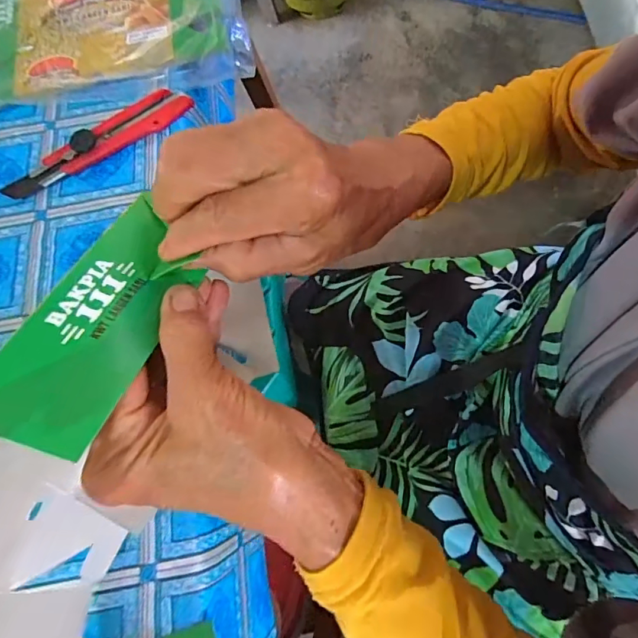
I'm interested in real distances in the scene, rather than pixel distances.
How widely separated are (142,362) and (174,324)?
0.02 metres

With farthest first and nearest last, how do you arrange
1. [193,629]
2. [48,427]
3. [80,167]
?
[80,167], [193,629], [48,427]

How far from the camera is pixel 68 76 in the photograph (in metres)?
0.45

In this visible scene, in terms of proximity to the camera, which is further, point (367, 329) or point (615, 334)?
point (367, 329)

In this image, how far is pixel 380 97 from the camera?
1.23 m

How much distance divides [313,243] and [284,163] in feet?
0.14

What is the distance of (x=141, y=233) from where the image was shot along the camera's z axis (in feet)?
0.81

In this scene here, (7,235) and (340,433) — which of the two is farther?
(340,433)

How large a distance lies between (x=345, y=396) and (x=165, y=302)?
43.7cm

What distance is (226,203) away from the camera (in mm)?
199

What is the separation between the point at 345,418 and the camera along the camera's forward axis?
64.5 cm

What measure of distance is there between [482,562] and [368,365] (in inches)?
9.92

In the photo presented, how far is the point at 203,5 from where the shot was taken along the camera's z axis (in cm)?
43.8

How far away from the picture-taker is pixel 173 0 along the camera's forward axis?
0.45 m

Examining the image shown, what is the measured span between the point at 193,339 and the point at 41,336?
0.06m

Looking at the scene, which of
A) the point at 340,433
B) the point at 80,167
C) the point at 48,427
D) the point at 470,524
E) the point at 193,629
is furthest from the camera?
the point at 340,433

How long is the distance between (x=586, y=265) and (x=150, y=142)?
0.38 metres

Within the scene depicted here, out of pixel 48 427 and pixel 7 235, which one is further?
pixel 7 235

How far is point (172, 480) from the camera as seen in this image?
20.5 cm

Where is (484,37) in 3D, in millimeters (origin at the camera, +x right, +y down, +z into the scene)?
(490, -835, 1189)

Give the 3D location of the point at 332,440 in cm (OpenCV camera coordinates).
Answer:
(2.6, 15.5, 64.7)

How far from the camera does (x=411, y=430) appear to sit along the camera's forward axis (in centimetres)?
58.5

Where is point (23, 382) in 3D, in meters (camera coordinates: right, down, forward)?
(-0.110, 0.021, 0.205)
